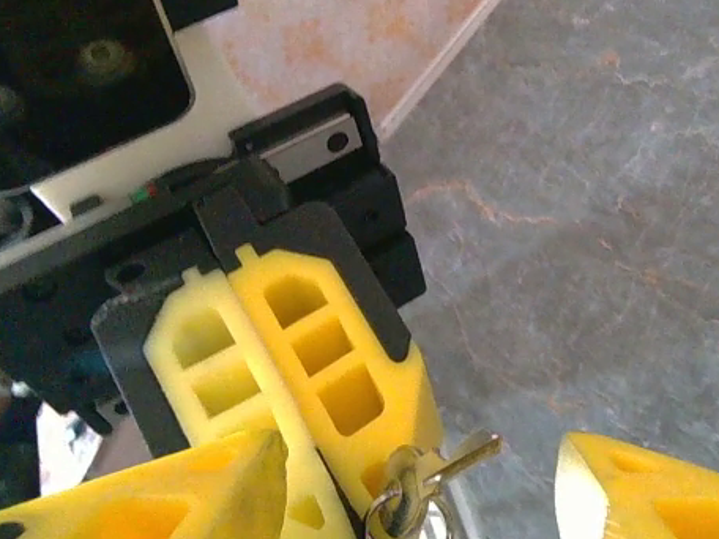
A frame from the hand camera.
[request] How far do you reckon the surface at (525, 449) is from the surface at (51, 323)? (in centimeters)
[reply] ~32.7 centimeters
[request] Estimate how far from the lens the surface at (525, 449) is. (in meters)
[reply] ~0.397 meters
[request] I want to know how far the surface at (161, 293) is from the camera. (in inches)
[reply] ~5.1 inches
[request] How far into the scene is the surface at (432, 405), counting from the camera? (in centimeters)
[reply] ~12.3 centimeters
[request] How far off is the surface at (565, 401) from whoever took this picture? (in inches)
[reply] ~15.1 inches
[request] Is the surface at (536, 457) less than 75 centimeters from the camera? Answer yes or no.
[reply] Yes
